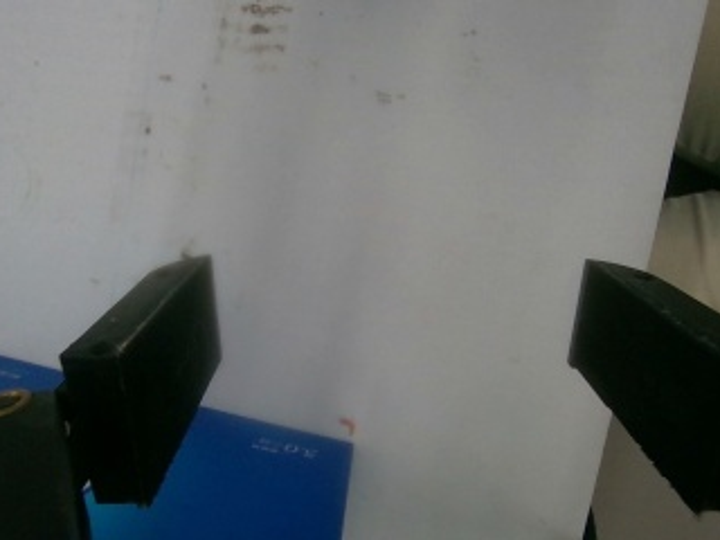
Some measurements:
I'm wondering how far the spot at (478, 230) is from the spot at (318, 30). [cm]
Around 14.3 cm.
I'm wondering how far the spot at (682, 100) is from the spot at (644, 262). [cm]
Around 9.0 cm.
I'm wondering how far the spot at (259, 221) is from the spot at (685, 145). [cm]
Around 39.8 cm.
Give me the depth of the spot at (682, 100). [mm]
Around 267 mm.
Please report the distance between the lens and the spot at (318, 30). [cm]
Around 27.1 cm.
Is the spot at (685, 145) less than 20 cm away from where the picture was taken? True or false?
False.
